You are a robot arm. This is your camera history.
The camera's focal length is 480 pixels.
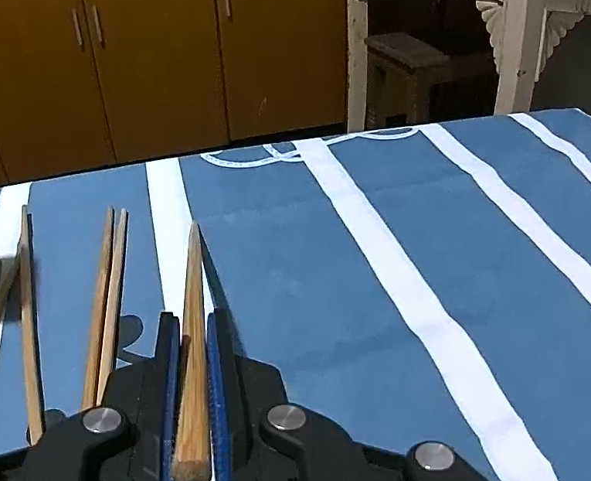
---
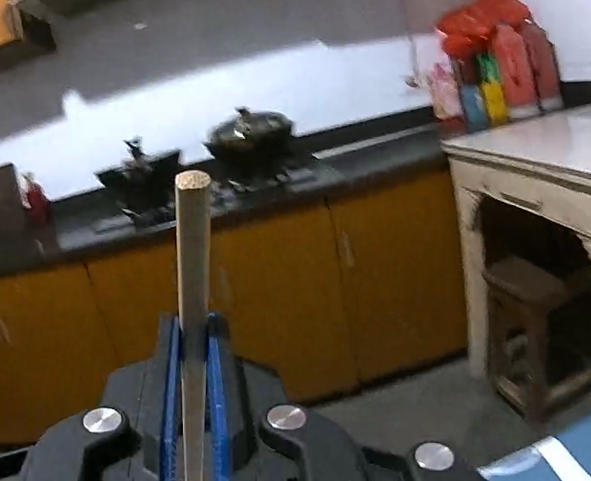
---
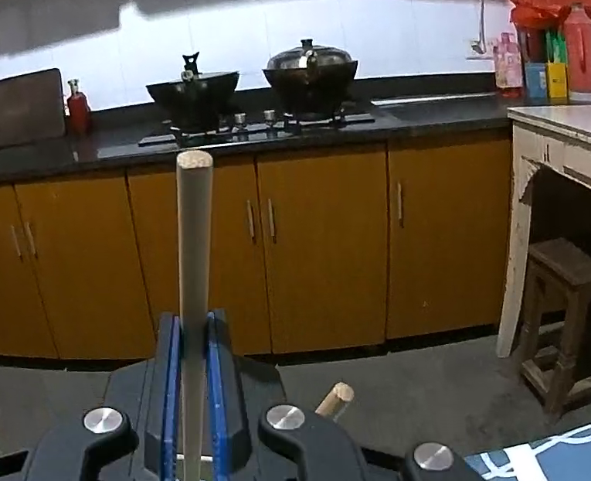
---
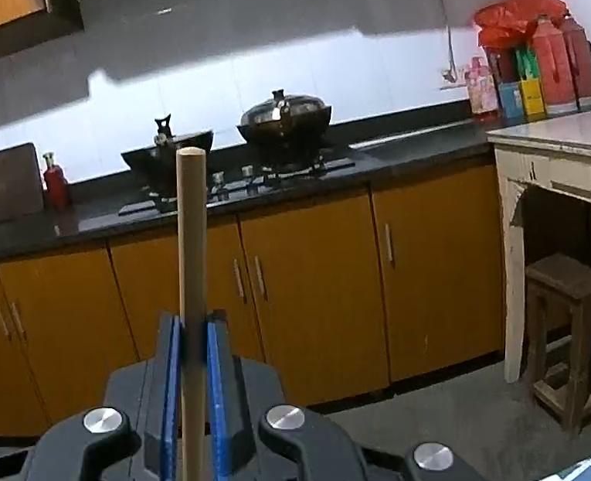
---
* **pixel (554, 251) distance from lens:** 135.1 cm
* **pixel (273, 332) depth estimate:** 138.8 cm
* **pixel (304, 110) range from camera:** 142.6 cm
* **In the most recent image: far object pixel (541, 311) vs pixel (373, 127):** pixel (373, 127)
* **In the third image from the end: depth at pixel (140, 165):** 142.6 cm
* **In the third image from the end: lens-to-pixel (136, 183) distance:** 147.4 cm
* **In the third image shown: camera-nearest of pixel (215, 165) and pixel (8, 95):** pixel (215, 165)
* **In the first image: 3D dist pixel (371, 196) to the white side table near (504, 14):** 57.7 cm
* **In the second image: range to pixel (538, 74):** 161.6 cm
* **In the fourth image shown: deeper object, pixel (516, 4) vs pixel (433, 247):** pixel (516, 4)
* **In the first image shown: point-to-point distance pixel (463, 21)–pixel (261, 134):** 80.7 cm
